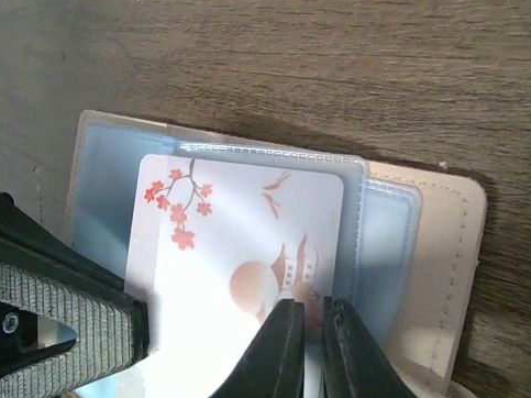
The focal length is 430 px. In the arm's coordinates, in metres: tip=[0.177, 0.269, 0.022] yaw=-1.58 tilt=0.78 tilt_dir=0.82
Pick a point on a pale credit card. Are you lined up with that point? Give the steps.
Pale credit card: at (232, 240)
Where the gripper would land if lowered straight down: (316, 325)
Offset right in the image ≈ -0.020 m
Offset up in the image ≈ 0.019 m
Image right, in the arm's axes = (cos(yaw), sin(yaw)) = (cos(-1.58), sin(-1.58)) = (-0.009, -1.000)
Image up, in the arm's axes = (-sin(yaw), cos(yaw)) = (1.000, -0.009)
Move = offset right * image right + offset up * image up = -0.020 * (-0.009, -1.000) + 0.019 * (1.000, -0.009) = (0.019, 0.020) m
Goal = tip + move = (0.177, 0.269) + (0.019, 0.020) = (0.196, 0.289) m
Distance to move = sqrt(0.019^2 + 0.020^2) = 0.028 m
Lined up (within 0.02 m)? 0.028 >= 0.02, so no
